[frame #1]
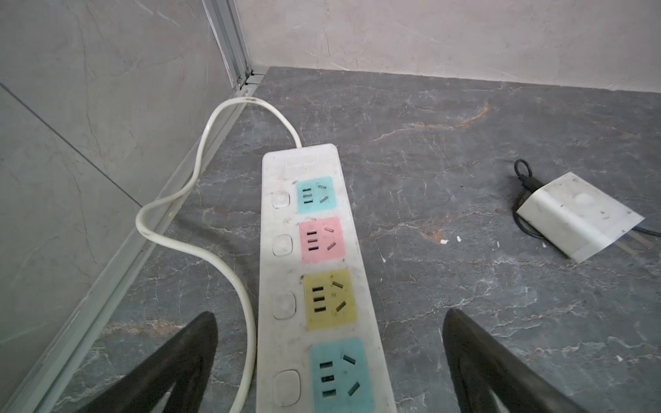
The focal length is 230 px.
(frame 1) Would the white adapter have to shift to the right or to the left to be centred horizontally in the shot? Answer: left
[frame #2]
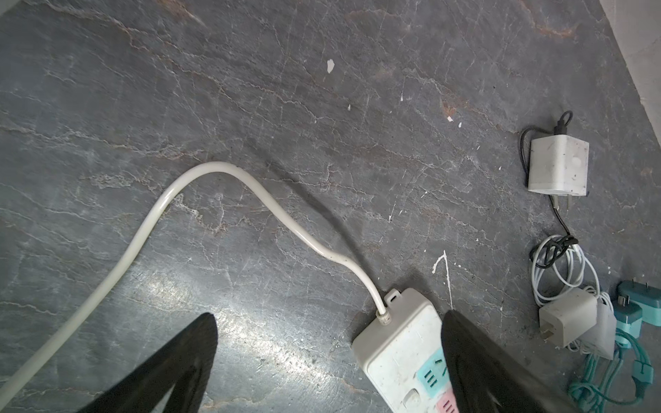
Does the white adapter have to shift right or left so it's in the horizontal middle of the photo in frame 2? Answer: left
